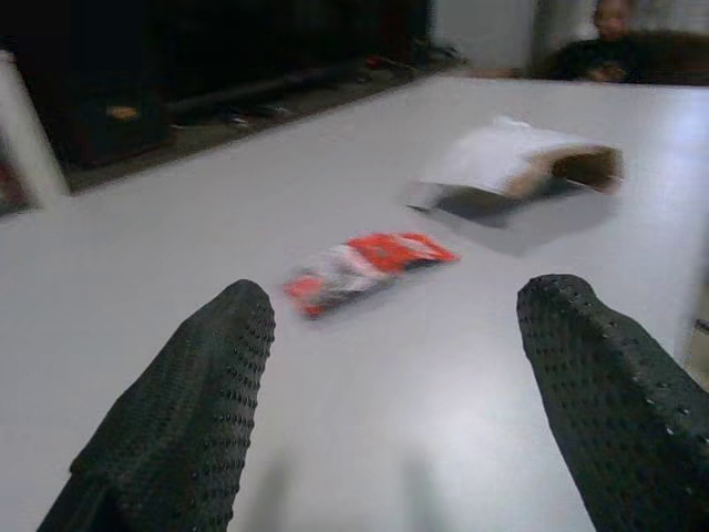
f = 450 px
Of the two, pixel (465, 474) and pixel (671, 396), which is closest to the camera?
pixel (671, 396)

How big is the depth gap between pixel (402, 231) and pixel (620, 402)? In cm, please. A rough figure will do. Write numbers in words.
thirty-nine centimetres

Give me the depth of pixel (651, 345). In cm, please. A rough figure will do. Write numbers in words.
seven centimetres

